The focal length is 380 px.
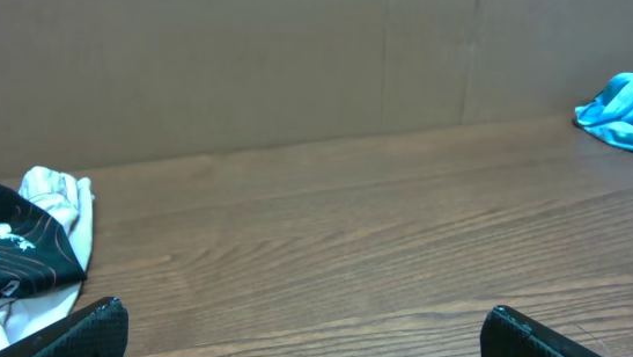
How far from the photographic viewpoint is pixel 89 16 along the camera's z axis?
0.495 m

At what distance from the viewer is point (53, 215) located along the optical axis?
383 mm

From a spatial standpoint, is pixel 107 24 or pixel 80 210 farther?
pixel 107 24

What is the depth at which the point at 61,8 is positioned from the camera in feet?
1.590

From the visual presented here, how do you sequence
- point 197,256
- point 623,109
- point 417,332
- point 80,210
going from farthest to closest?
point 623,109 → point 80,210 → point 197,256 → point 417,332

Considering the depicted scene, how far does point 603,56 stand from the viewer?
65.0 cm

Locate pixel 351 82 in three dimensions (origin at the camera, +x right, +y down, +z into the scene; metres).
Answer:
(0.054, -0.150, 0.596)

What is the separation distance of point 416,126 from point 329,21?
0.231 meters

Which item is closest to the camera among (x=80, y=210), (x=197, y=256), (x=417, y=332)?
(x=417, y=332)

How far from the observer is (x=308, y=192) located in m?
0.484

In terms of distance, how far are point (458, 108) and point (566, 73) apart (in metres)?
0.196

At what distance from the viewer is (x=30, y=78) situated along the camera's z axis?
51.7 centimetres

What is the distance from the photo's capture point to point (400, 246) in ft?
1.249

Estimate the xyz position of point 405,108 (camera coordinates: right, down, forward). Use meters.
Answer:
(0.148, -0.116, 0.632)

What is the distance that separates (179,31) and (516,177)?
1.622 feet

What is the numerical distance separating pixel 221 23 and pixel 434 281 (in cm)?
43.3

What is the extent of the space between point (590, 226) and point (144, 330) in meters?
0.445

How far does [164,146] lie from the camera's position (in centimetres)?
59.6

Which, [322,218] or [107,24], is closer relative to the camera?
[322,218]

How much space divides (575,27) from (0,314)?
2.698 feet

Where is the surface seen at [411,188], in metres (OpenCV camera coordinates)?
(0.120, 0.013, 0.480)

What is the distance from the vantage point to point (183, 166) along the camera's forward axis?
575 millimetres

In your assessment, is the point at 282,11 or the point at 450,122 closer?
the point at 282,11
